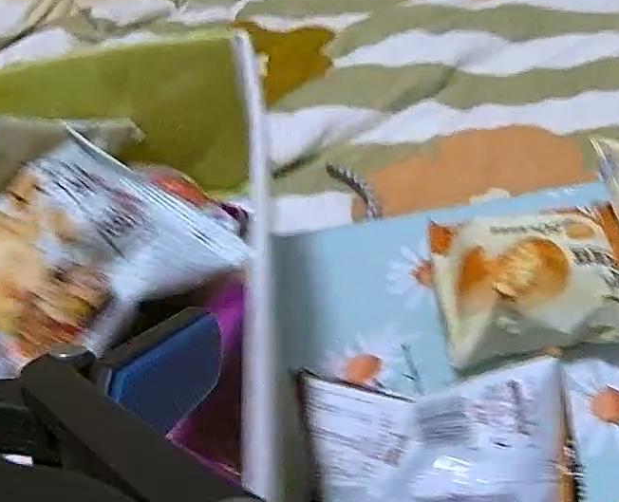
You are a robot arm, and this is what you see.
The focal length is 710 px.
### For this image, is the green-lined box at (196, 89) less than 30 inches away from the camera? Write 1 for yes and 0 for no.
1

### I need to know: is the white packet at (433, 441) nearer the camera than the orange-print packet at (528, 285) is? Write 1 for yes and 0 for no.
1

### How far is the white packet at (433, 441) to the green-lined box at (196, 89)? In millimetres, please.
239 millimetres or so.

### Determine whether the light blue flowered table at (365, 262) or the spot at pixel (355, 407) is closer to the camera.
The spot at pixel (355, 407), I think.

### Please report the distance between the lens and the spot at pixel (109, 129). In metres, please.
0.400 metres.

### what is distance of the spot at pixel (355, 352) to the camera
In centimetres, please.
I'd estimate 38.9 centimetres.

